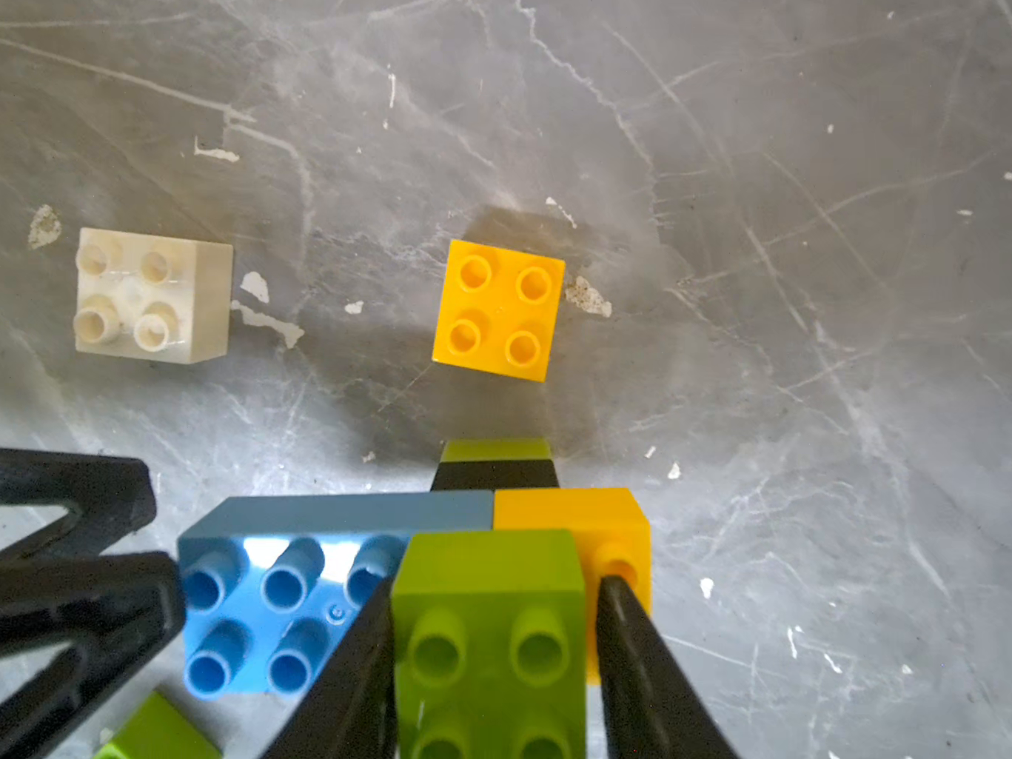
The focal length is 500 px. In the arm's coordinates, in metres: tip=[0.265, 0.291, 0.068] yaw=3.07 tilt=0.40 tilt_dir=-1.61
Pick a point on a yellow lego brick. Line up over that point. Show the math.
Yellow lego brick: pixel (500, 285)
Going straight down, the gripper lands at: (500, 601)
Offset right in the picture ≈ -0.001 m
Offset up in the picture ≈ 0.057 m
Picture right, in the arm's axes = (cos(yaw), sin(yaw)) = (cos(3.07), sin(3.07)) = (-0.997, 0.072)
Picture up, in the arm's axes = (-sin(yaw), cos(yaw)) = (-0.072, -0.997)
Move = offset right × picture right + offset up × picture up = -0.001 × (-0.997, 0.072) + 0.057 × (-0.072, -0.997) = (-0.003, -0.057) m
Goal = tip + move = (0.265, 0.291) + (-0.003, -0.057) = (0.262, 0.234) m
Distance to move = √((-0.003)² + (-0.057)²) = 0.057 m
Lined up before moving (within 0.02 m)? 0.057 ≥ 0.02, so no
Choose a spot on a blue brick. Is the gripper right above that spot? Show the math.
Blue brick: pixel (283, 563)
Going straight down, the gripper lands at: (500, 601)
Offset right in the picture ≈ -0.043 m
Offset up in the picture ≈ 0.006 m
Picture right, in the arm's axes = (cos(yaw), sin(yaw)) = (cos(3.07), sin(3.07)) = (-0.997, 0.072)
Picture up, in the arm's axes = (-sin(yaw), cos(yaw)) = (-0.072, -0.997)
Move = offset right × picture right + offset up × picture up = -0.043 × (-0.997, 0.072) + 0.006 × (-0.072, -0.997) = (0.042, -0.009) m
Goal = tip + move = (0.265, 0.291) + (0.042, -0.009) = (0.307, 0.282) m
Distance to move = √(0.042² + (-0.009)²) = 0.043 m
Lined up (within 0.02 m)? 0.043 ≥ 0.02, so no
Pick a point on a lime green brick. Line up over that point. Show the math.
Lime green brick: pixel (490, 593)
Going straight down, the gripper lands at: (500, 601)
Offset right in the picture ≈ -0.002 m
Offset up in the picture ≈ 0.012 m
Picture right, in the arm's axes = (cos(yaw), sin(yaw)) = (cos(3.07), sin(3.07)) = (-0.997, 0.072)
Picture up, in the arm's axes = (-sin(yaw), cos(yaw)) = (-0.072, -0.997)
Move = offset right × picture right + offset up × picture up = -0.002 × (-0.997, 0.072) + 0.012 × (-0.072, -0.997) = (0.001, -0.012) m
Goal = tip + move = (0.265, 0.291) + (0.001, -0.012) = (0.266, 0.279) m
Distance to move = √(0.001² + (-0.012)²) = 0.012 m
Lined up before moving (within 0.02 m)? 0.012 < 0.02, so yes
